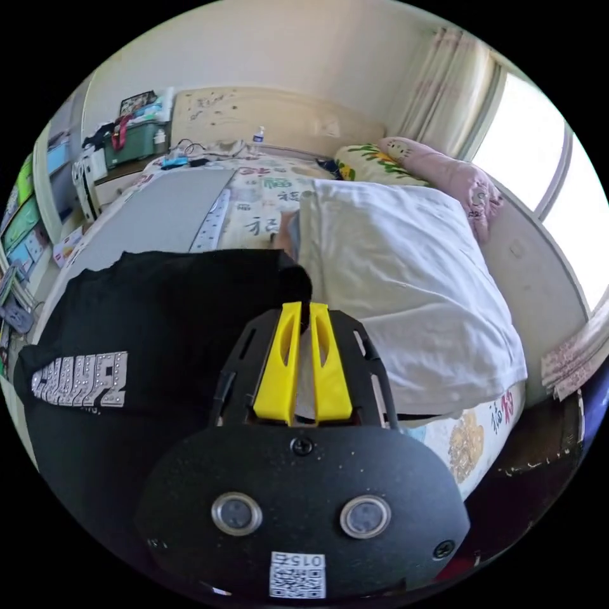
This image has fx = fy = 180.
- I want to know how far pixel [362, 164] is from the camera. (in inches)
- 31.1 inches.
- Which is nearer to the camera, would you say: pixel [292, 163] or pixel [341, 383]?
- Pixel [341, 383].
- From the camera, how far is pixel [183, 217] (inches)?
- 16.9 inches.
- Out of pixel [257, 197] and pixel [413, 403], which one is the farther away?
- Pixel [257, 197].
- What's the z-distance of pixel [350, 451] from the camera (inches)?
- 1.7 inches.
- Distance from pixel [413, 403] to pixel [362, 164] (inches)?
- 44.9 inches.
